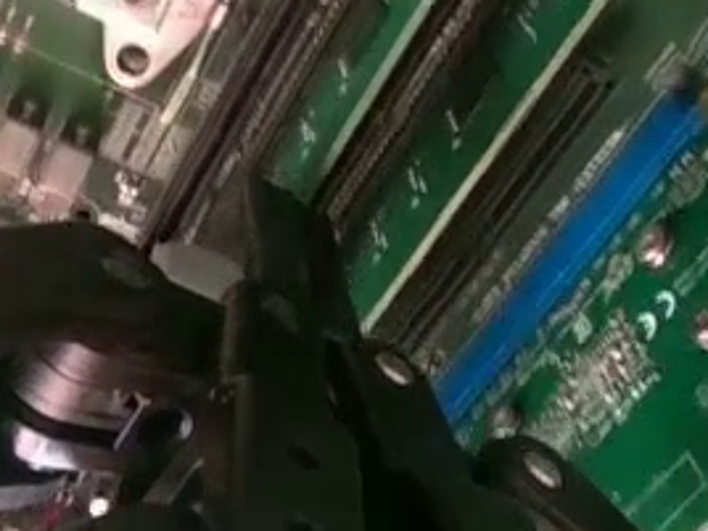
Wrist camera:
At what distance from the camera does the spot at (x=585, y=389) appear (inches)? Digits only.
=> 7.0
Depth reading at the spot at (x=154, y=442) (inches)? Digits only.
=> 4.6
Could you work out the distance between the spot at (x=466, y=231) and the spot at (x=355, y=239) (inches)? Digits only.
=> 0.8
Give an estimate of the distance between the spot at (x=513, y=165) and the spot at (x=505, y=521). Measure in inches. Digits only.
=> 3.9
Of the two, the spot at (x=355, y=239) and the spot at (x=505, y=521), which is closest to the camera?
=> spot at (x=505, y=521)
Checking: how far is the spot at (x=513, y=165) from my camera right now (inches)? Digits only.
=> 7.5
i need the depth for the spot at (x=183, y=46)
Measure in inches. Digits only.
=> 6.9
